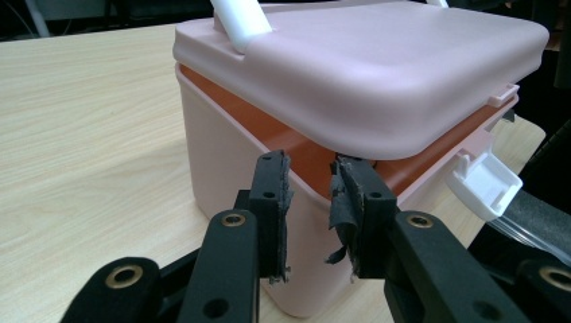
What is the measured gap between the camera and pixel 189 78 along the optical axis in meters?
0.178

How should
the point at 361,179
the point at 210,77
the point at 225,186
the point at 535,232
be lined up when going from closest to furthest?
the point at 361,179 → the point at 210,77 → the point at 225,186 → the point at 535,232

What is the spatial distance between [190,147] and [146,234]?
83 mm

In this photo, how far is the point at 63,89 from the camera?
358 millimetres

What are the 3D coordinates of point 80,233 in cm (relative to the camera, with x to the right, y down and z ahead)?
(-15.8, 5.6, 22.4)

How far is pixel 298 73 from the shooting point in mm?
100

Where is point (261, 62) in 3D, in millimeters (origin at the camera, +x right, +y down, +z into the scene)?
(-9, -39, 114)

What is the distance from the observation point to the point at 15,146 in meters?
0.279

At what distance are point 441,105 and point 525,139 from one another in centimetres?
44.7

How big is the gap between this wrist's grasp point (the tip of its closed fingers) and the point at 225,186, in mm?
89

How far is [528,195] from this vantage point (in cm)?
129.6

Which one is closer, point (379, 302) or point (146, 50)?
point (379, 302)

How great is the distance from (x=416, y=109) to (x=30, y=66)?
1.613 feet

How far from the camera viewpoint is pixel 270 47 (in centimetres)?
11.0

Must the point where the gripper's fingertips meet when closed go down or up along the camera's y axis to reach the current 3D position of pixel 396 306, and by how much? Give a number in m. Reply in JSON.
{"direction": "down", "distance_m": 0.027}

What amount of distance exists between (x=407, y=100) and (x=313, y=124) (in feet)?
0.102

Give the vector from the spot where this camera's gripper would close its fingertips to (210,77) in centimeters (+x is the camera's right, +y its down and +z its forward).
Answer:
(-5.1, -5.4, 4.7)

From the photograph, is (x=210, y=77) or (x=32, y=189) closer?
(x=210, y=77)

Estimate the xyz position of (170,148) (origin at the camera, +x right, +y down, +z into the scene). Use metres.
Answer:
(-0.121, -0.013, 0.307)

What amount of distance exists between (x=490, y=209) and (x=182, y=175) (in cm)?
24.5

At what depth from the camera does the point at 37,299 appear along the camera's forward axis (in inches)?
7.35

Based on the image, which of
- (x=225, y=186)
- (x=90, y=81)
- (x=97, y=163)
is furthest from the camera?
(x=90, y=81)

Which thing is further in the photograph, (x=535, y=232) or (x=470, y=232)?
(x=535, y=232)

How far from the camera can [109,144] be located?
298 millimetres

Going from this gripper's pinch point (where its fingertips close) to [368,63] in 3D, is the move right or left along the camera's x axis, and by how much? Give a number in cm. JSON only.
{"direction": "right", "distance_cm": 1.7}

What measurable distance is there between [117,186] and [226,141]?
15.8 centimetres

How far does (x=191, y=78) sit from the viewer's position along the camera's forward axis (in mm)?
179
